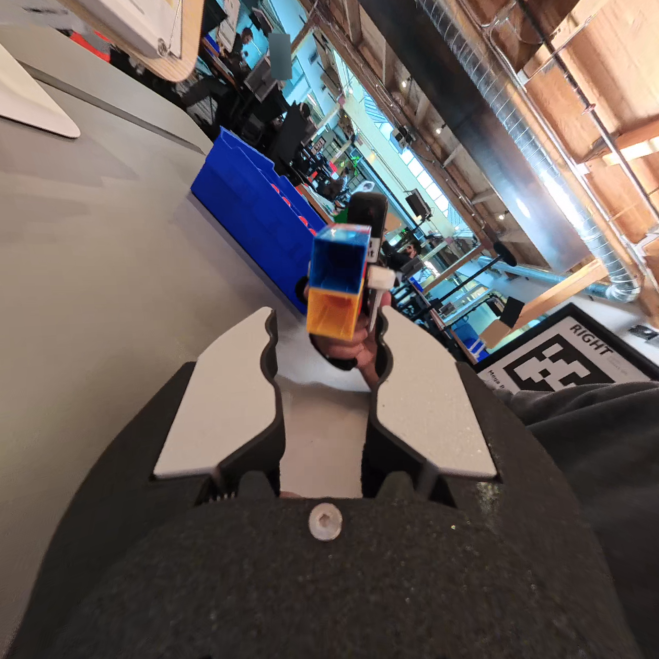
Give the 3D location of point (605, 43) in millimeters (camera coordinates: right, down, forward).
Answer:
(2492, -2581, 2492)

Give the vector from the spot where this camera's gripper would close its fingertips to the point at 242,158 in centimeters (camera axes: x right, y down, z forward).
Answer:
(-12.2, -23.2, 24.8)

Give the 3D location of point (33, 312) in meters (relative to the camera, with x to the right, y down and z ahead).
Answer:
(-0.174, -0.010, 0.162)

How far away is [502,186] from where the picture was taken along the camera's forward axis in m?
3.774

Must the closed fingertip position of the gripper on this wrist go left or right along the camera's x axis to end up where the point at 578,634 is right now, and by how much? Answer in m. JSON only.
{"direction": "right", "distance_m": 0.035}

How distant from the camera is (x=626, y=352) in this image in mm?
575

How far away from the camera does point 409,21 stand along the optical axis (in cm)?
321.6

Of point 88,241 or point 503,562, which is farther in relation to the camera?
point 88,241

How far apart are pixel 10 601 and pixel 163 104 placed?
81.1cm

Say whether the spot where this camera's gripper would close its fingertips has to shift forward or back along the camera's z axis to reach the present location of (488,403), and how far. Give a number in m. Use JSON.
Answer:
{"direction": "back", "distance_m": 0.066}

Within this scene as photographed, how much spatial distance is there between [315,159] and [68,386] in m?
5.544

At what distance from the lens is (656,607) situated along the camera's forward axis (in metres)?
0.203

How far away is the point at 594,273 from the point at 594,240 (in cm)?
57.5

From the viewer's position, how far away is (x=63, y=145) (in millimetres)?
272

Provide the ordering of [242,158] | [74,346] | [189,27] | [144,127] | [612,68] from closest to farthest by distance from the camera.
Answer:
[74,346] < [189,27] < [242,158] < [144,127] < [612,68]

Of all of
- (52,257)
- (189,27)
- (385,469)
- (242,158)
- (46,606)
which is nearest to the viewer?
(46,606)

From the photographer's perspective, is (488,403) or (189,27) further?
(189,27)

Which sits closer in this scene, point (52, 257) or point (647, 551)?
point (52, 257)

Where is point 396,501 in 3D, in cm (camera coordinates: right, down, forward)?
(1.3, 3.2, 5.2)

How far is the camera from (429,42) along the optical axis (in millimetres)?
3231

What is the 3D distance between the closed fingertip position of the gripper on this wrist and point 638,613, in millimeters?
324

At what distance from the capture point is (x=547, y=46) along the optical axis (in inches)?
96.69

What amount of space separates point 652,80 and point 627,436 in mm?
3991

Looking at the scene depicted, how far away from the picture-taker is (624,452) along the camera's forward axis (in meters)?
0.299

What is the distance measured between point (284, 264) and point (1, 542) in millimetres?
384

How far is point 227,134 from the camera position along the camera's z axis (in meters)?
0.400

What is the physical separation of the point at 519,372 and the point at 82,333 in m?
0.837
